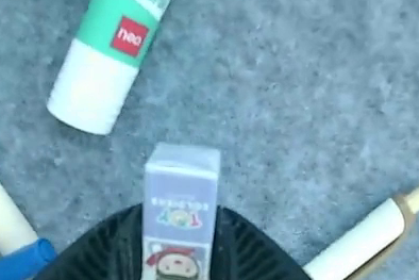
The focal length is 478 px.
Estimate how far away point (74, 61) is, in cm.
13.1
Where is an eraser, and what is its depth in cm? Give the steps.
Position in the image: (182, 194)
Opposite edges: (142, 262), (209, 268)
Size in pixels = sqrt((209 - 142)^2 + (268 - 262)^2) = 67 px
Real size: about 1.6 cm
Distance from the camera = focal length * real size / size in pixels = 478 * 1.6 / 67 = 11.4 cm
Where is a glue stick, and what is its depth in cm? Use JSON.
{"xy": [138, 13], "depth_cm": 12.7}
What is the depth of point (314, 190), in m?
0.154
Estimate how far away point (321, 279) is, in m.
0.151
